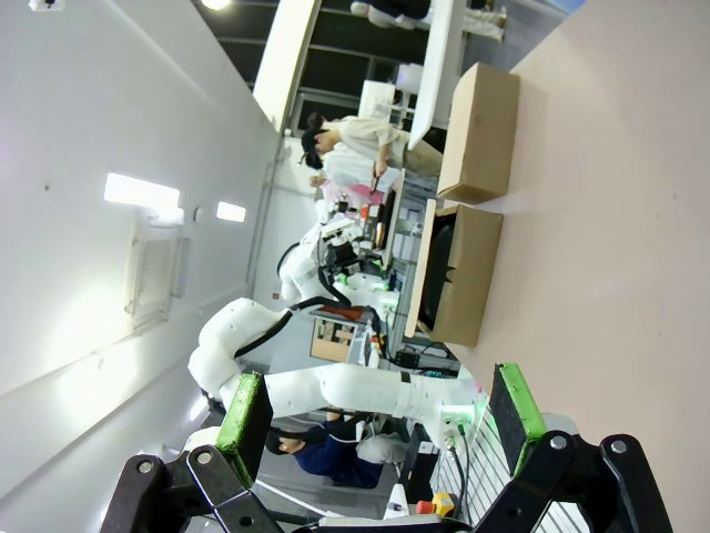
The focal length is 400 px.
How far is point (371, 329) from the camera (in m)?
3.161
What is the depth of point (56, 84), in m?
1.425
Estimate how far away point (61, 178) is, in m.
1.662
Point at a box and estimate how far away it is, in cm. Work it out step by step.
Position in the image: (472, 279)
Edges: (442, 339), (465, 207)
Size in the image = √((465 − 442)² + (339 − 207)²) = 134 px
True size ≈ 23.2 cm
Distance from the camera = focal length × true size ÷ size in the image = 400 × 23.2 ÷ 134 = 69.3 cm
